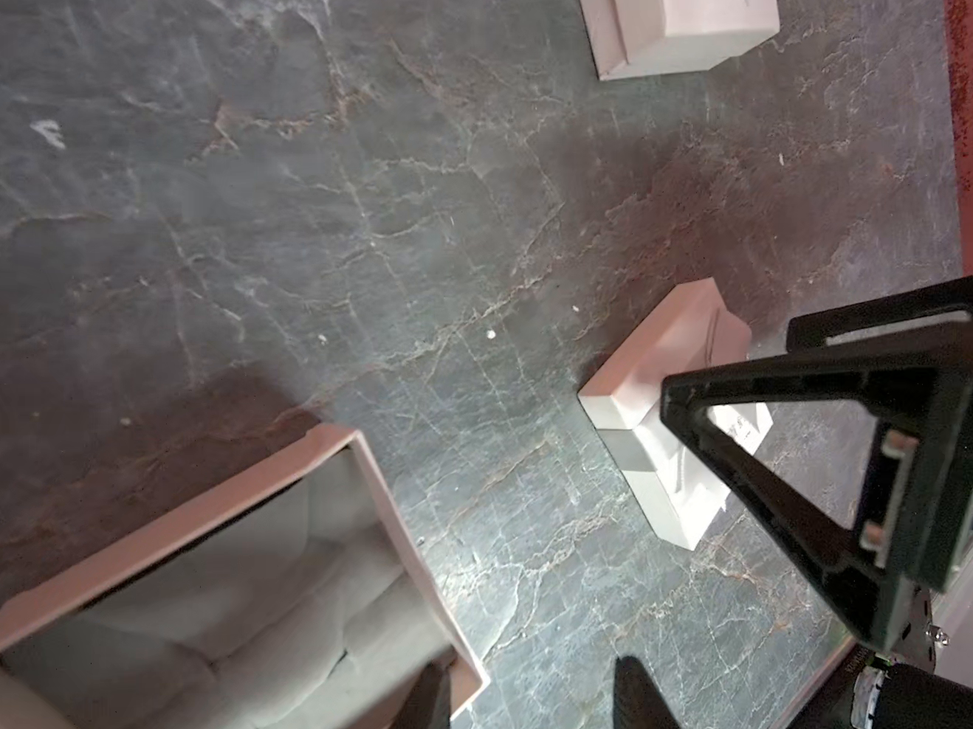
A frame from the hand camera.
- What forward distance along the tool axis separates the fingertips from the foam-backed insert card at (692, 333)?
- 0.124 meters
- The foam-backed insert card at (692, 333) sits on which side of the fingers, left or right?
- right
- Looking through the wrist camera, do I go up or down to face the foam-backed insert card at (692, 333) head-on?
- up
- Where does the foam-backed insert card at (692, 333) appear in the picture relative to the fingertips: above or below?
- above
